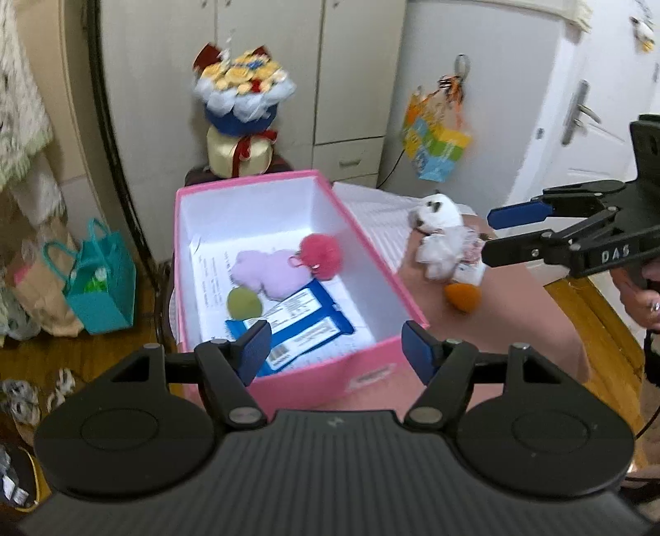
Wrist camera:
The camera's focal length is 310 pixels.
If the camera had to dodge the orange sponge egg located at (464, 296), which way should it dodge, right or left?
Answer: left
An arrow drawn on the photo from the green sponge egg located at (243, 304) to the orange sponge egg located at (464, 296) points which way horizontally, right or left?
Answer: right
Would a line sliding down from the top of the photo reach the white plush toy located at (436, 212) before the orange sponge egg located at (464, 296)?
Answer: yes
